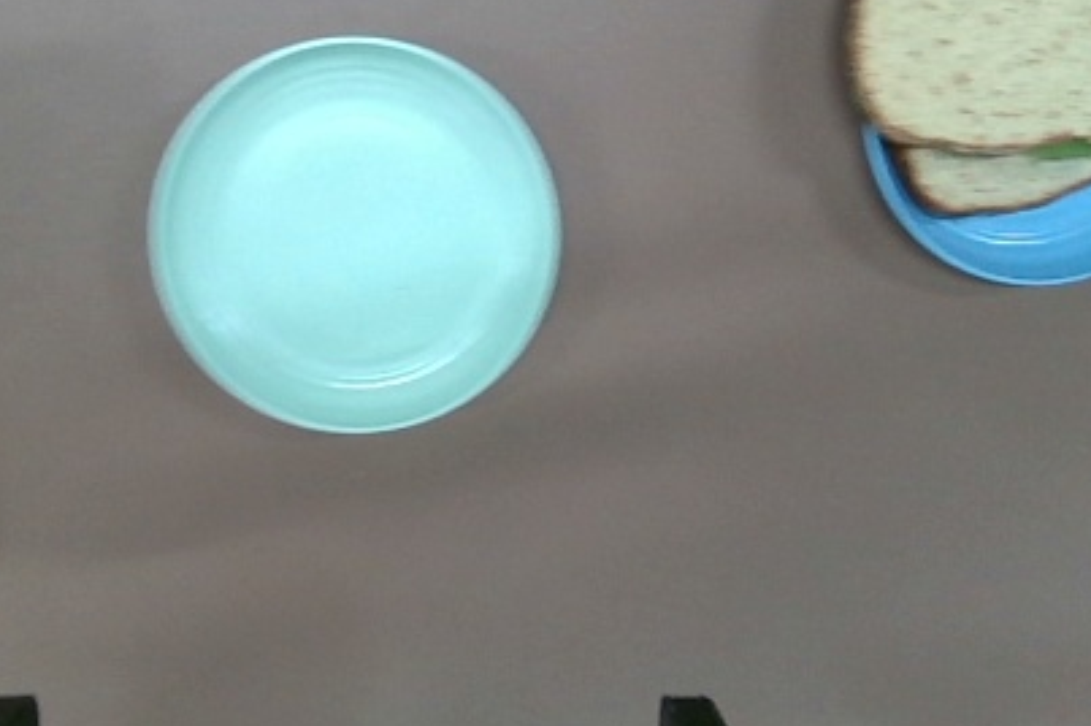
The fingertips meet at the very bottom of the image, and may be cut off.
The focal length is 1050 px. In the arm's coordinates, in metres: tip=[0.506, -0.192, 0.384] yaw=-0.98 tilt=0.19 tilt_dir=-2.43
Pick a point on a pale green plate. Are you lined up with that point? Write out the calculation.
Pale green plate: at (353, 228)
Going straight down, the gripper lands at: (381, 234)
Offset right in the image ~ -0.014 m
Offset up in the image ~ 0.003 m
Image right, in the arm's axes = (cos(yaw), sin(yaw)) = (cos(-0.98), sin(-0.98)) = (0.557, -0.830)
Image up, in the arm's axes = (-sin(yaw), cos(yaw)) = (0.830, 0.557)
Move = offset right * image right + offset up * image up = -0.014 * (0.557, -0.830) + 0.003 * (0.830, 0.557) = (-0.005, 0.013) m
Goal = tip + move = (0.506, -0.192) + (-0.005, 0.013) = (0.501, -0.179) m
Length of the move = sqrt((-0.005)**2 + 0.013**2) = 0.014 m
Lined up (within 0.02 m)? 0.014 < 0.02, so yes
